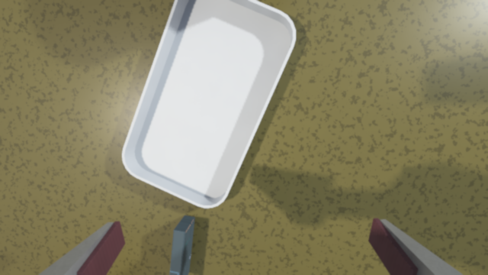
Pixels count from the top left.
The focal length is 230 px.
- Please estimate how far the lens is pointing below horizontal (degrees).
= 81
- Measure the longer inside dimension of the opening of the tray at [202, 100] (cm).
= 15.4
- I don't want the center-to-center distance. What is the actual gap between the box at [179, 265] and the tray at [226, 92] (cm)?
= 1.9
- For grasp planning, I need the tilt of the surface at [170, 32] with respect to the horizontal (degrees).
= 89
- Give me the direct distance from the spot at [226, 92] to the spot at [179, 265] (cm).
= 14.3
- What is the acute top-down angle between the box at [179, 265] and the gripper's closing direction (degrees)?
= 82
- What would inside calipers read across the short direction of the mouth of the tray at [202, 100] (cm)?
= 8.7
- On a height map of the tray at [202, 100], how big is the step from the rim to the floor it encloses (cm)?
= 1.5
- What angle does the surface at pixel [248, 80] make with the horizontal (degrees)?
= 0
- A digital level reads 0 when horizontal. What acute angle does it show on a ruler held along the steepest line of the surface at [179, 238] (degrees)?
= 2
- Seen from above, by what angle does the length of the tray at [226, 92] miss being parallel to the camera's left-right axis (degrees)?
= 66
